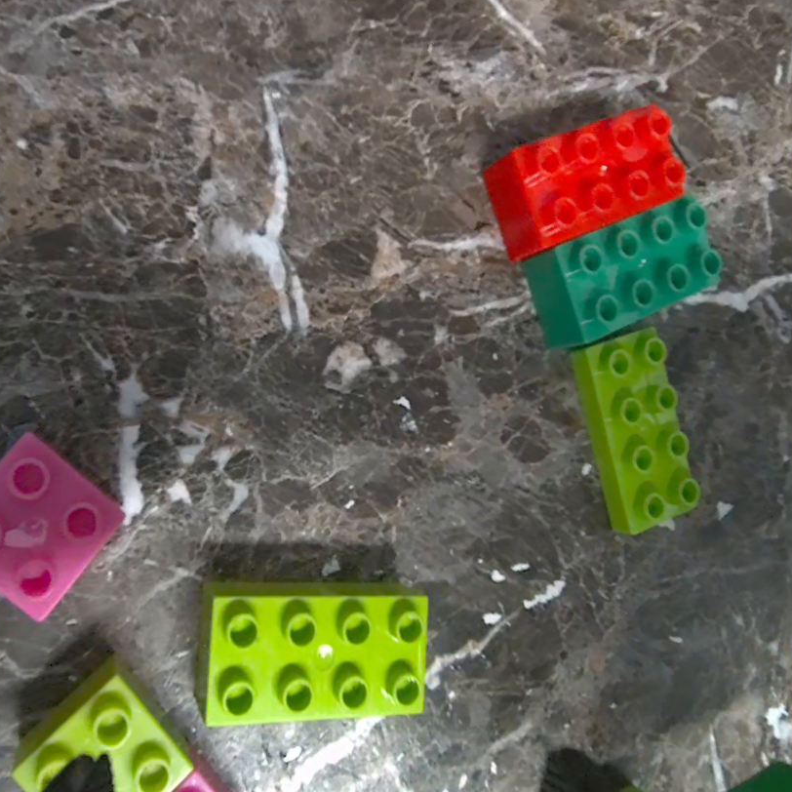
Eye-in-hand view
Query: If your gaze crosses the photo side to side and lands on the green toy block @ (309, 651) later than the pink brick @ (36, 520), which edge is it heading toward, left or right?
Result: right
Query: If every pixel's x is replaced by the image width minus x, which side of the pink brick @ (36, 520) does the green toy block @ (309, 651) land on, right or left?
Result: left
